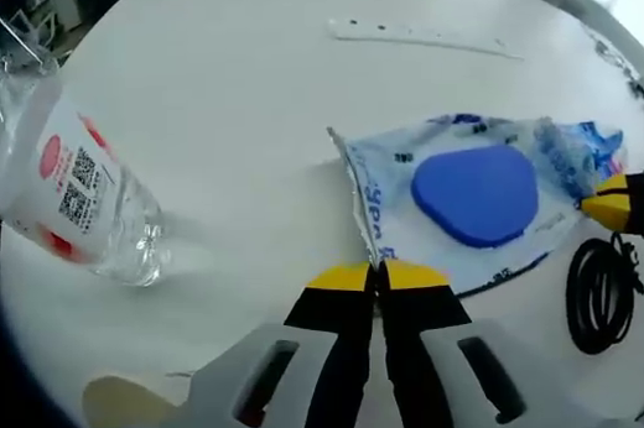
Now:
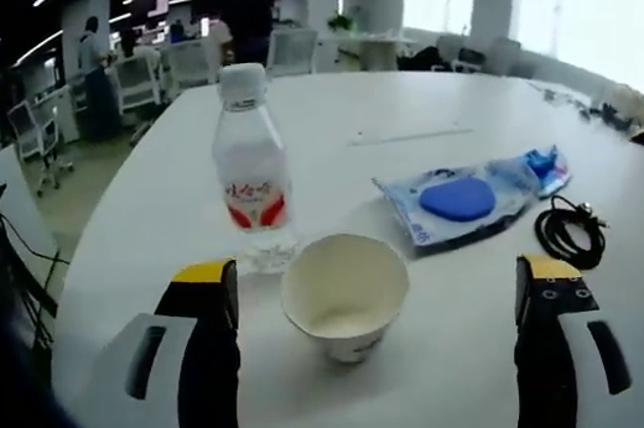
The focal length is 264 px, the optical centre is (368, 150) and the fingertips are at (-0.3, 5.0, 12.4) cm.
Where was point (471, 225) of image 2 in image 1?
[487, 262]
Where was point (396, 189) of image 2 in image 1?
[372, 152]
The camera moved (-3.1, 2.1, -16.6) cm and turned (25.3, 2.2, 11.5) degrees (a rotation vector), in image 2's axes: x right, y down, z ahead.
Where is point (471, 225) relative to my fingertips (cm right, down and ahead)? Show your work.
Match in image 1: (487, 262)
Lens distortion: significant, but it mostly cancels in the depth
With the camera's turn undone = (487, 262) rotated by (-25.3, -2.2, -11.5) degrees = (553, 400)
Shift in y = 400 − 225 = 175 px
Pixels from centre = 400 − 150 = 250 px
Depth = (focal length × move down − pixels from centre × move ahead) ÷ shift = (264 × 2.1 − 250 × (-16.6)) ÷ 175 = (554.4 − (-4150)) ÷ 175 = 4704.4 ÷ 175 = 26.9 cm
Right of the camera ≈ 11.4 cm
Down from the camera ≈ 8.4 cm
From the fingertips = (right, down, depth) − fingertips = (11.4, 8.4, 26.9) − (-0.3, 5.0, 12.4) = (11.7, 3.4, 14.5) cm
If I closed now, would that point be between the fingertips? no
